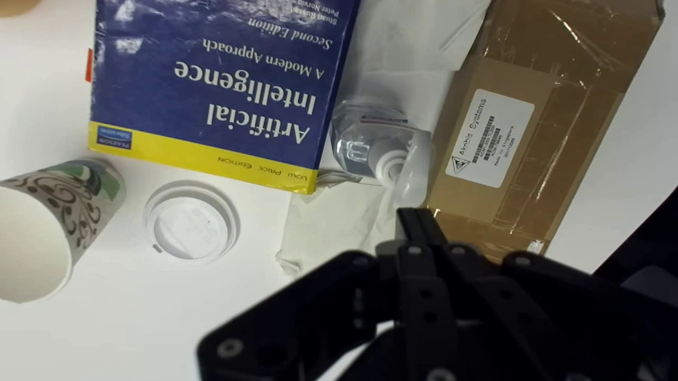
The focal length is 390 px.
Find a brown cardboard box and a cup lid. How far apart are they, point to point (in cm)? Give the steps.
Brown cardboard box: at (524, 154), depth: about 33.9 cm
Cup lid: at (192, 221), depth: about 37.6 cm
Gap across the image: about 31.0 cm
Depth gap = 37.6 - 33.9 = 3.7 cm
Total distance = sqrt(gap across the image^2 + depth gap^2) = sqrt(31.0^2 + 3.7^2) = 31.2 cm
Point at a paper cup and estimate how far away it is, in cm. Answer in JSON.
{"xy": [64, 212], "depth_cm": 27.0}
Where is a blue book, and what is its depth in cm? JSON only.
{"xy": [212, 89], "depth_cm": 30.4}
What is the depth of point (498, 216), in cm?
36.0
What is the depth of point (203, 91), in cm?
30.4
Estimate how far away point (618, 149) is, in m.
0.410
